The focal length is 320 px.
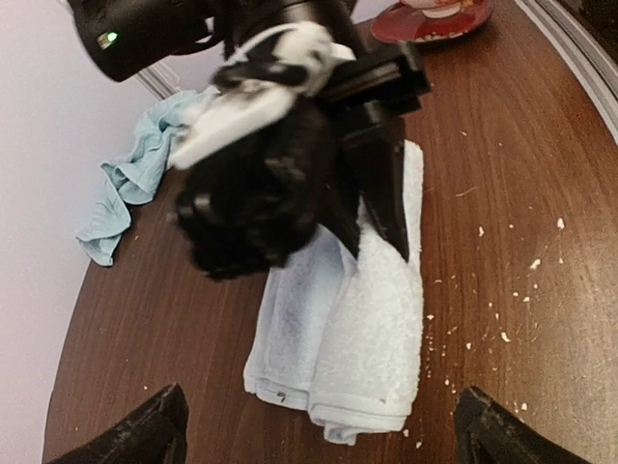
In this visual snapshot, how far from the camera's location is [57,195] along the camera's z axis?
42.7 centimetres

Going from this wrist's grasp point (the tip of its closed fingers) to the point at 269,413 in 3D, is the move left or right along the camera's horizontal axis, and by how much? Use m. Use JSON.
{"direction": "left", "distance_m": 0.033}

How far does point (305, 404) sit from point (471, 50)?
353 mm

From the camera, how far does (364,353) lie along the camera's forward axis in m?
0.13

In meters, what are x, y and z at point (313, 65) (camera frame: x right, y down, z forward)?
(-0.001, -0.045, 0.075)

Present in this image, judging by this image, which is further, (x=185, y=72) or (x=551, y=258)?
(x=185, y=72)

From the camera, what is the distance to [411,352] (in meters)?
0.13

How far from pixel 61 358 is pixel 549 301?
61.4cm

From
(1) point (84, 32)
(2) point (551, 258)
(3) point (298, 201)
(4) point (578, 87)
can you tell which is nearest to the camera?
(3) point (298, 201)

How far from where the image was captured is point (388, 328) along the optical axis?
0.13m

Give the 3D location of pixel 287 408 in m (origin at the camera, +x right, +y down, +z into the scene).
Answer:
(-0.020, 0.109, 0.194)

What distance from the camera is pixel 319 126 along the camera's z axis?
0.08 metres

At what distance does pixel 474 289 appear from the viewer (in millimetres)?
174

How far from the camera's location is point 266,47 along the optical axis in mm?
76

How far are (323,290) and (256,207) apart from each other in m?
0.14

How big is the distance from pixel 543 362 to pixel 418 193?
0.12 metres

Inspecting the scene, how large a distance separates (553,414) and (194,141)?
7.64 inches

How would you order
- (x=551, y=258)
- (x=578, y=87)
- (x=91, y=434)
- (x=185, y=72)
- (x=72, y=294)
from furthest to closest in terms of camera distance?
(x=185, y=72) → (x=72, y=294) → (x=91, y=434) → (x=578, y=87) → (x=551, y=258)

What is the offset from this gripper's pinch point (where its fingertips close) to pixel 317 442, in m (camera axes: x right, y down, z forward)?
(-0.001, 0.069, 0.080)

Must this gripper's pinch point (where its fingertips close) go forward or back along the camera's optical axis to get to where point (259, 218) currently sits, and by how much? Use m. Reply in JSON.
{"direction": "back", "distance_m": 0.031}

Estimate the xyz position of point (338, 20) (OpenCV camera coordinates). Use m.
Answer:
(0.009, -0.096, 0.120)

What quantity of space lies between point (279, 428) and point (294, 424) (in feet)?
0.04

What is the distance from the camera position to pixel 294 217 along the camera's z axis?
63mm

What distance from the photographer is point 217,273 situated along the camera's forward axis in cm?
7.5

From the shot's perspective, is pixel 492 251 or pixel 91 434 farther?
pixel 91 434

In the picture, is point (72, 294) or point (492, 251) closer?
point (492, 251)

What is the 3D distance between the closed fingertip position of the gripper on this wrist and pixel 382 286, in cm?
6.5
